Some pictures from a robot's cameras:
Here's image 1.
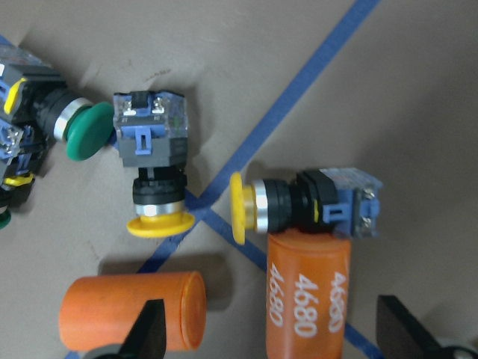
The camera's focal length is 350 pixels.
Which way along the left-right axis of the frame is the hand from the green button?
Right
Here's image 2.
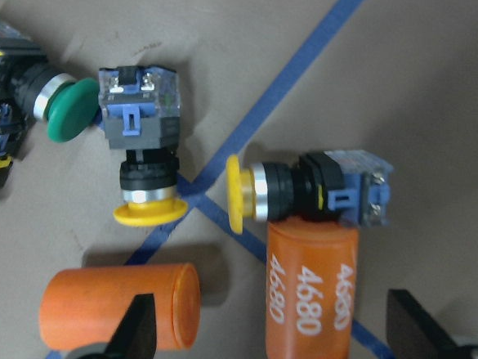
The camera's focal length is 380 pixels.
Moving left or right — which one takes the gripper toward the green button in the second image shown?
Left
